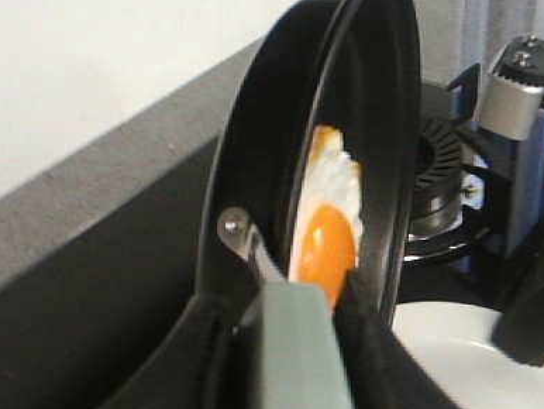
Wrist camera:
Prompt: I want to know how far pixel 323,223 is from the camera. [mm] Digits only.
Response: 220

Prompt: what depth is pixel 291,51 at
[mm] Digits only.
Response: 162

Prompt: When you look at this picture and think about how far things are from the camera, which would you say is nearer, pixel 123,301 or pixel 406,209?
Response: pixel 406,209

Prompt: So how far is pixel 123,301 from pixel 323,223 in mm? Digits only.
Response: 300

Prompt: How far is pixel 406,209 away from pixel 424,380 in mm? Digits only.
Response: 202

